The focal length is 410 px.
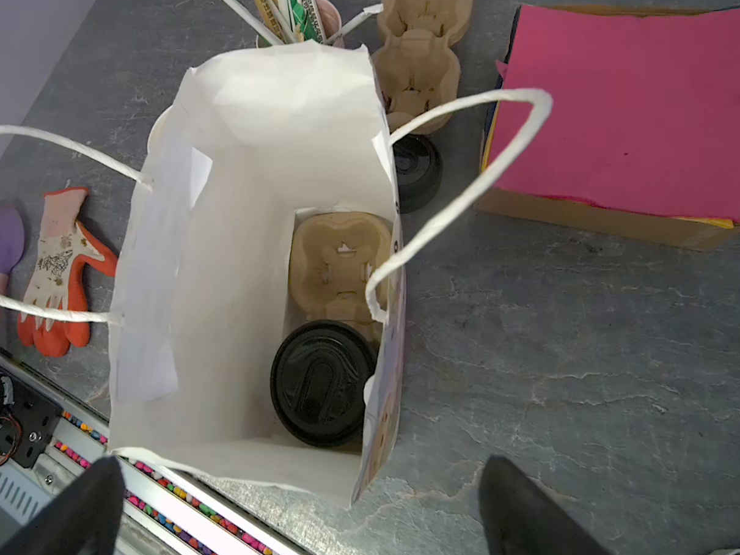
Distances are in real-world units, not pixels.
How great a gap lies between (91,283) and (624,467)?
23.63 inches

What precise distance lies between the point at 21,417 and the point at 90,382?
3.59 inches

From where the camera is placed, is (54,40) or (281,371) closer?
(281,371)

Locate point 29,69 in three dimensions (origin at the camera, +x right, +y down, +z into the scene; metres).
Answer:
(-0.600, -0.343, 0.612)

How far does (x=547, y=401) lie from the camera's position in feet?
1.378

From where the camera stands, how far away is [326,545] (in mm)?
400

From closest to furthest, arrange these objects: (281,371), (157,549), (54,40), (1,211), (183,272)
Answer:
(183,272)
(281,371)
(157,549)
(1,211)
(54,40)

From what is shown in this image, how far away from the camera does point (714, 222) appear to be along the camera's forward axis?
0.392m

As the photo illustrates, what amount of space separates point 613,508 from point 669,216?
0.768 feet

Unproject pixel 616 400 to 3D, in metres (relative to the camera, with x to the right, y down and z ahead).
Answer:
(0.211, 0.099, 0.417)

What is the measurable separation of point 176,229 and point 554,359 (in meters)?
0.358

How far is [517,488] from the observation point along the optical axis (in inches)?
3.81

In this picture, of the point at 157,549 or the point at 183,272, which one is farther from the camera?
the point at 157,549

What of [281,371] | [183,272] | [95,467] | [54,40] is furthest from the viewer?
[54,40]

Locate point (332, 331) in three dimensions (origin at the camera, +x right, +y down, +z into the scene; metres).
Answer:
(-0.032, 0.039, 0.332)

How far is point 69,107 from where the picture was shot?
578 millimetres

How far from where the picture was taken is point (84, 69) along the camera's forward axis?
1.952ft

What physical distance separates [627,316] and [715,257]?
0.093 m

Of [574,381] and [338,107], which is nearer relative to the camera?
[338,107]

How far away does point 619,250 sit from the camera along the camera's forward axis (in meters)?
0.450

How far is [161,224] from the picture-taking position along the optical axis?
22.6 centimetres

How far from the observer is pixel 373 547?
1.305 feet

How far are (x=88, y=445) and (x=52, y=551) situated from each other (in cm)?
47.8
